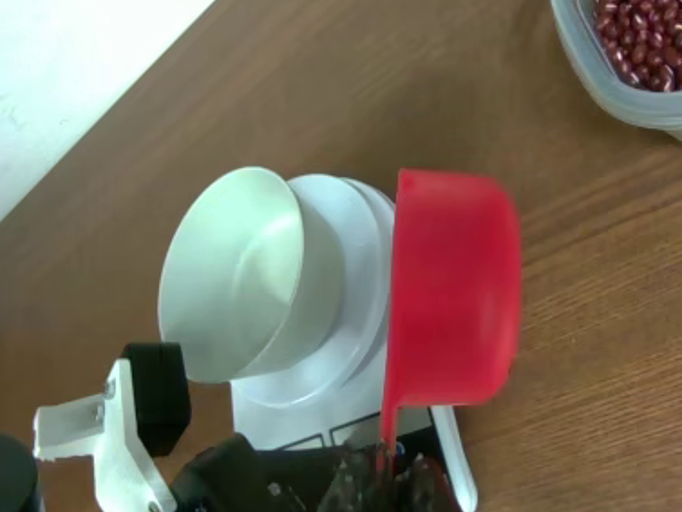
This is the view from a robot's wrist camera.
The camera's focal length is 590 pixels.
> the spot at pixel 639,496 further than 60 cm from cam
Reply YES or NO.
NO.
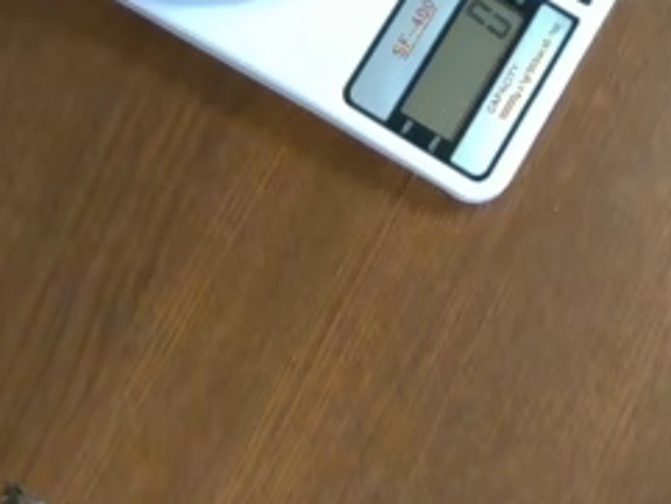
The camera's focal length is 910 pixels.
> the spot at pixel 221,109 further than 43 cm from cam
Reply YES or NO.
NO.
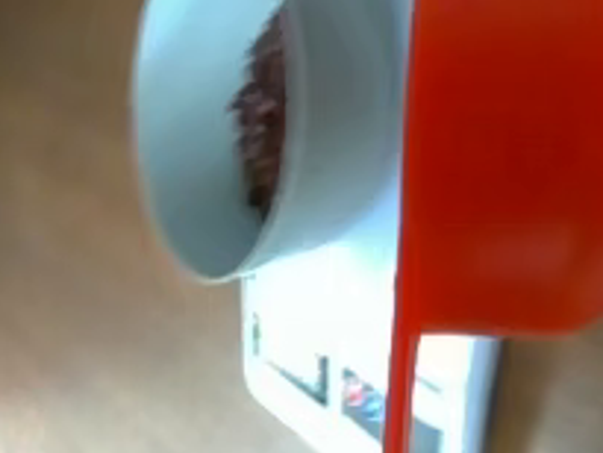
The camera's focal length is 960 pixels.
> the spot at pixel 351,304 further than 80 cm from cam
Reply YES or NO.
NO.
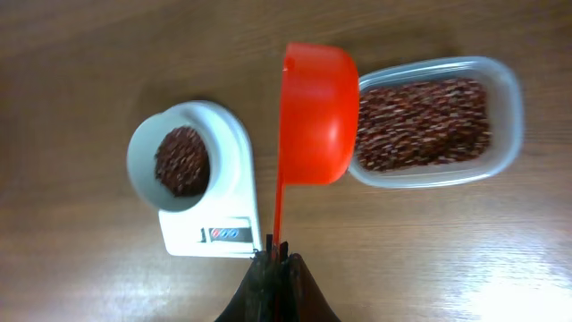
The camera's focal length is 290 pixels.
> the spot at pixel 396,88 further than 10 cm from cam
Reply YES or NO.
YES.
